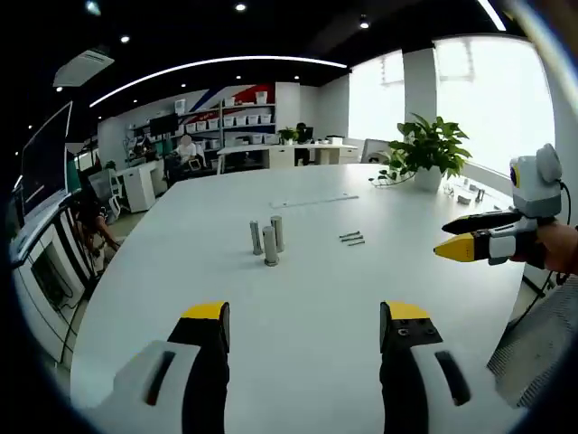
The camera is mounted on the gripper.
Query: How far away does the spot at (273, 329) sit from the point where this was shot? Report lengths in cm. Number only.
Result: 20.2
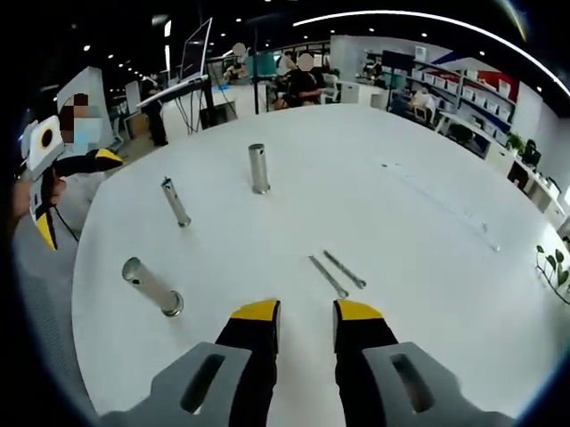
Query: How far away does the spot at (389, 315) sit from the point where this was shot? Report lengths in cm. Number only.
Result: 13.3
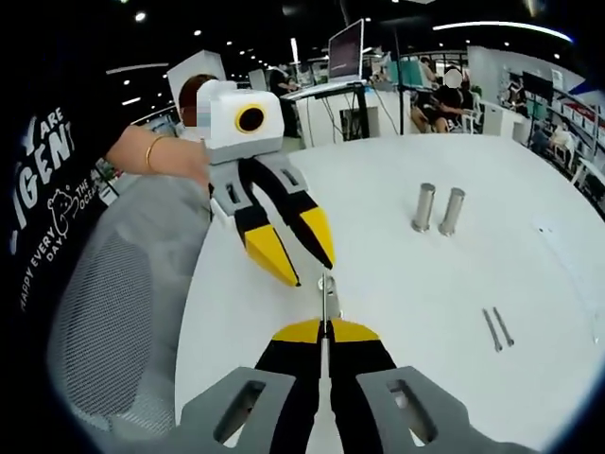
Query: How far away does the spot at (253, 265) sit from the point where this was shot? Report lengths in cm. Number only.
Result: 25.4
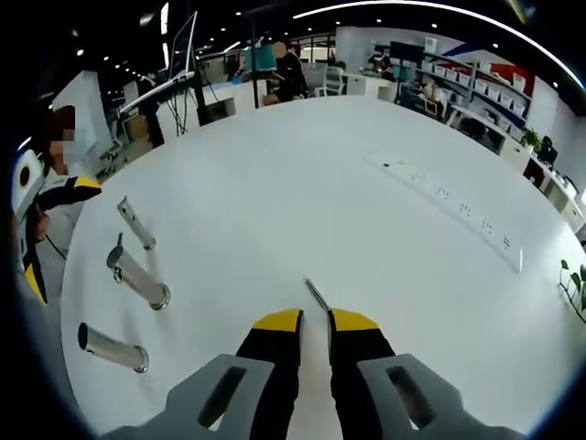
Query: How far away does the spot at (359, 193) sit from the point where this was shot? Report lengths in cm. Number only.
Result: 22.1
